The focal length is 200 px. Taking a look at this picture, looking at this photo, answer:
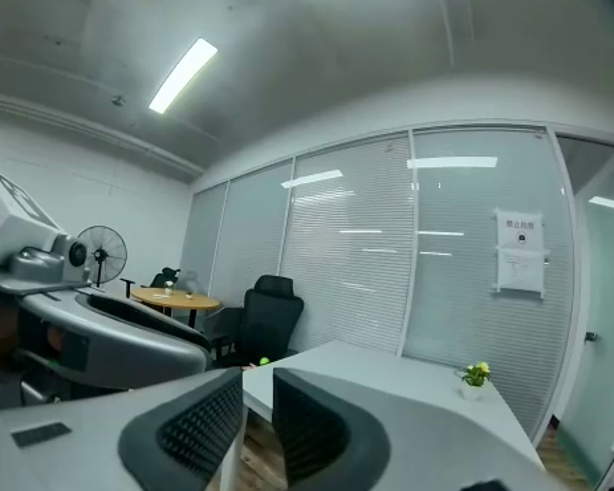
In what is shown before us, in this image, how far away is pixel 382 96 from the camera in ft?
5.374

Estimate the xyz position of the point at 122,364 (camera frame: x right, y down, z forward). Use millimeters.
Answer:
(-88, 58, 62)

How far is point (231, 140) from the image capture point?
2726 millimetres

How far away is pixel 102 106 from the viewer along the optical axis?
1.667 meters

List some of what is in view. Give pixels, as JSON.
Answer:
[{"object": "small plant", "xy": [478, 373]}]

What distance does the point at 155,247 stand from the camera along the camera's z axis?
2522 mm

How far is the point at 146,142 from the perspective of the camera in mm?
2145

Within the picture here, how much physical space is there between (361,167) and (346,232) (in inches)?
21.64

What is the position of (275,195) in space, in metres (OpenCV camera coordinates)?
(-0.313, -0.512, 2.015)

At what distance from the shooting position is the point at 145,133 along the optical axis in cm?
227.5

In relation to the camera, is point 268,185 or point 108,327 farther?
point 268,185

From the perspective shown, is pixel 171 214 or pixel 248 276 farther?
pixel 171 214

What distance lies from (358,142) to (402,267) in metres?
1.085

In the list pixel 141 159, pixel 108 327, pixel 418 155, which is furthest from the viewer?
pixel 141 159

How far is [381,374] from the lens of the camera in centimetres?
82.7

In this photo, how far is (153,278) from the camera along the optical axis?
244.5 cm

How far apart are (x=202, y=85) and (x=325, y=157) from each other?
1912 mm

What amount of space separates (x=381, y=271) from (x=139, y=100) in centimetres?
350.1
